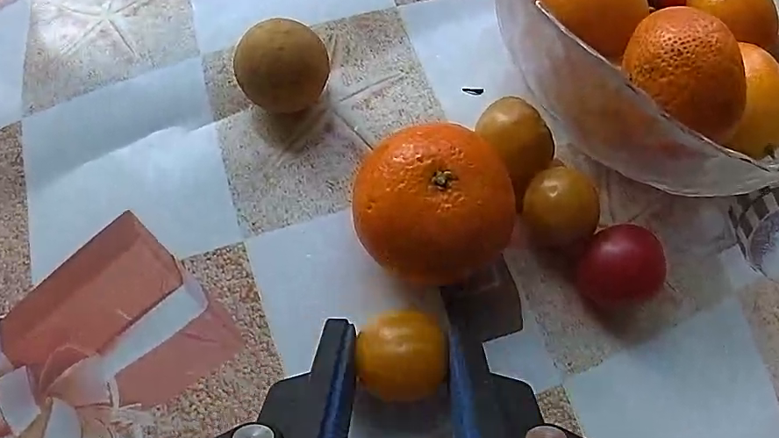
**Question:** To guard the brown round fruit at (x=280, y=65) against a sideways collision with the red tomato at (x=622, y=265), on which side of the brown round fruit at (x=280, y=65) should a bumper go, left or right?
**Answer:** Right

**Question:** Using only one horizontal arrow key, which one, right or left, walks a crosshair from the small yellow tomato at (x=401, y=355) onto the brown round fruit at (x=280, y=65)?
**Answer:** Left

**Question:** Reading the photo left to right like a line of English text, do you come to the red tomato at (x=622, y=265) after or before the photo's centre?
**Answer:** After

